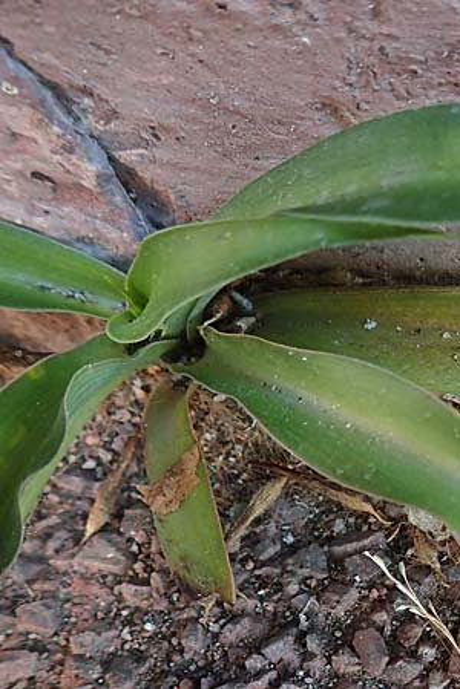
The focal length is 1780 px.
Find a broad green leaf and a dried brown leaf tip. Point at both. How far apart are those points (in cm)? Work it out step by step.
Broad green leaf: pixel (221, 261), depth ≈ 71.6 cm
Dried brown leaf tip: pixel (109, 493), depth ≈ 84.9 cm
Gap in the image plane ≈ 11.8 cm
Depth gap = 84.9 − 71.6 = 13.3 cm
Distance = √(gap in the image plane² + depth gap²) = √(11.8² + 13.3²) = 17.8 cm
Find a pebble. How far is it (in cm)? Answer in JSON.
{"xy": [356, 544], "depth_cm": 81.4}
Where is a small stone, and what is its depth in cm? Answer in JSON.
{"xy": [101, 556], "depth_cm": 82.5}
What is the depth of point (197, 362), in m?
0.810
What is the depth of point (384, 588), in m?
0.803
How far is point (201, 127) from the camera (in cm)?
77.8
